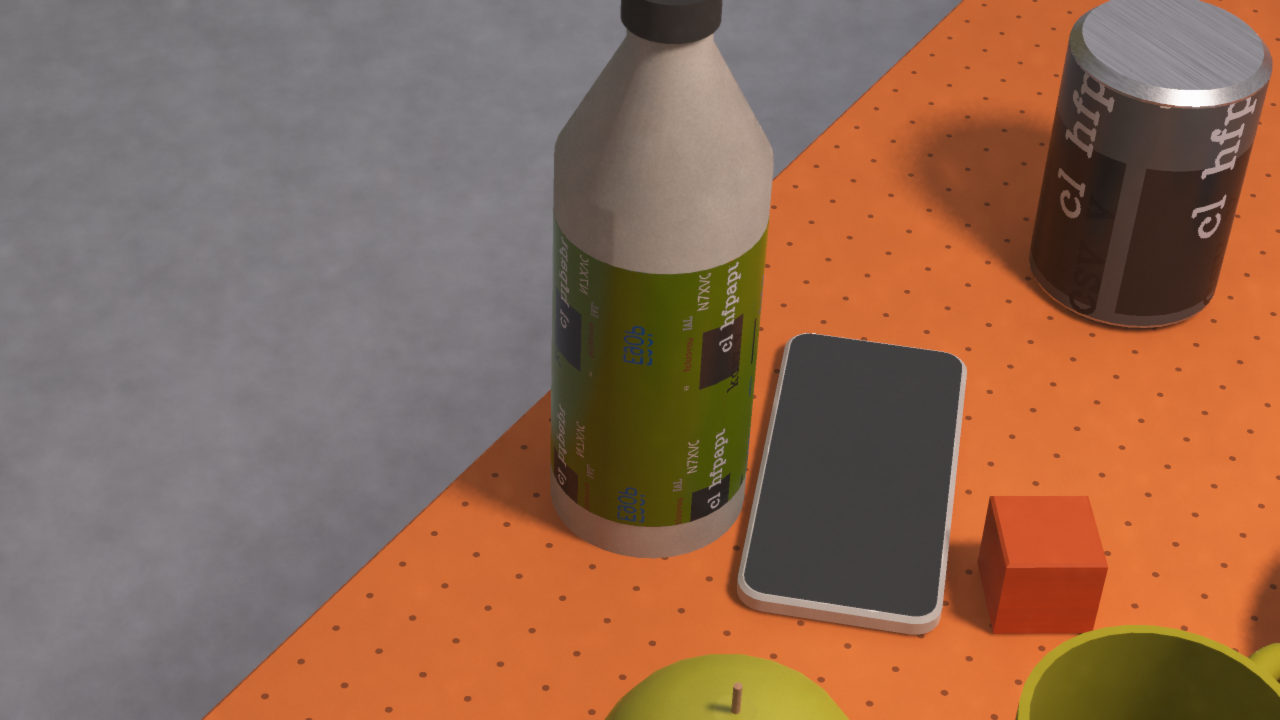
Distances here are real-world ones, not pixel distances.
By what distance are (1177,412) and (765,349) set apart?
0.15 meters

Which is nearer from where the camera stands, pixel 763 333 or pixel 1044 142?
pixel 763 333

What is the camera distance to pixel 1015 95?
98.2cm

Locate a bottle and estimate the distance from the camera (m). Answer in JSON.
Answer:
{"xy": [657, 289], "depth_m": 0.680}

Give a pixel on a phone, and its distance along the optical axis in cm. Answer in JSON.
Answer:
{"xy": [856, 485], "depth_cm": 77.5}

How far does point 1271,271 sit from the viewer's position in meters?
0.89

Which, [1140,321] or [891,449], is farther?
[1140,321]

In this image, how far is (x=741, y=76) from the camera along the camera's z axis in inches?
96.98

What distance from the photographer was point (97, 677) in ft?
5.79

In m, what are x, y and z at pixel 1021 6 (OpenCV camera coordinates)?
(0.179, -0.166, 1.040)

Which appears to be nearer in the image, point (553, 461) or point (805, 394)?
point (553, 461)

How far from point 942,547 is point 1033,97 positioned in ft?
0.98

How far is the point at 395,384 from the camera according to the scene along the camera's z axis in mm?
2048

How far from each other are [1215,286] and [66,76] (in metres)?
1.79

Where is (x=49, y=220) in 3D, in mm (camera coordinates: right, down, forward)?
(-591, -140, 2220)

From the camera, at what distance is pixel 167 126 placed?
7.717ft

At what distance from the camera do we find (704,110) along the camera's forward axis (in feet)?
2.16

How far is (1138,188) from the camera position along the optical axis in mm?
813

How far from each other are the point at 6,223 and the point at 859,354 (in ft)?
5.13
